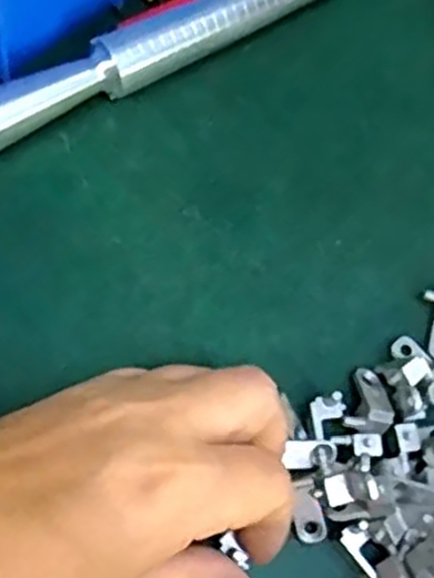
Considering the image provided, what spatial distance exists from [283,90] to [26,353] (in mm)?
149

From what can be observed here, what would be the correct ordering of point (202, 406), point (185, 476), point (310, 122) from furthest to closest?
1. point (310, 122)
2. point (202, 406)
3. point (185, 476)

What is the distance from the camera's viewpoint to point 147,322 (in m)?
0.293

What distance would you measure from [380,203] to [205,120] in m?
0.074

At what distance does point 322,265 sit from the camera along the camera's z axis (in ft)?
1.022

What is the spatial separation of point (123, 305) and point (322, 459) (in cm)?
8.9

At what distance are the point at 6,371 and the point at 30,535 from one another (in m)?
0.093

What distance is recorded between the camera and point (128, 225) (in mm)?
302

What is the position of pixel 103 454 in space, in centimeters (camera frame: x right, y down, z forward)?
(-3.0, 4.4, 20.8)

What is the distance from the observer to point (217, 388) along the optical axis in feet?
0.772

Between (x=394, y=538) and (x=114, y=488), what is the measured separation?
11.1 cm

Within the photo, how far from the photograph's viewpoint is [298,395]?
29.3cm

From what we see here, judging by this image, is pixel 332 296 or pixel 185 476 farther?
pixel 332 296

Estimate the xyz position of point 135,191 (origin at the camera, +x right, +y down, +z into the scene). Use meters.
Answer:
(-0.031, -0.036, 0.308)

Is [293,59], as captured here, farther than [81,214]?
Yes

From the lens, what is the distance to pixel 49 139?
30.7 cm

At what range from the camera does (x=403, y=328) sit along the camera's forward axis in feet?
1.009

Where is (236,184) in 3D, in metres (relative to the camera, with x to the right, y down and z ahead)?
(0.006, -0.039, 0.317)

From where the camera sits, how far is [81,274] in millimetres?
293

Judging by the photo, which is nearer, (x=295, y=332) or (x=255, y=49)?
(x=295, y=332)

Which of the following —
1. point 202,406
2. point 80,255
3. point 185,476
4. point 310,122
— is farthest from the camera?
point 310,122

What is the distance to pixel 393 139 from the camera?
1.112 ft

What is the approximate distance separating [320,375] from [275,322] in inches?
0.99
